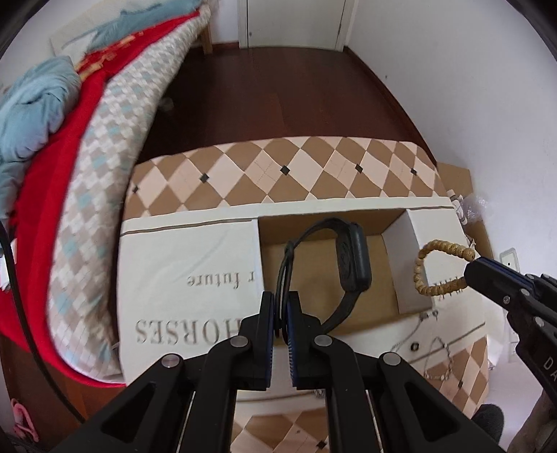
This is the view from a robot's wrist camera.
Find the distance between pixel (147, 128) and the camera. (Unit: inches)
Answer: Approx. 17.5 in.
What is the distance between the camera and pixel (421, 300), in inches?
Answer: Approx. 7.8 in.
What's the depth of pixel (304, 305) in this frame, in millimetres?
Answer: Approx. 246 mm.
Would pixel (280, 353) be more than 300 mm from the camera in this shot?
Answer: No.
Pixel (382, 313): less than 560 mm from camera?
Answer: Yes.
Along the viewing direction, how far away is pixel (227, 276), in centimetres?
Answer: Approx. 25.6 cm.
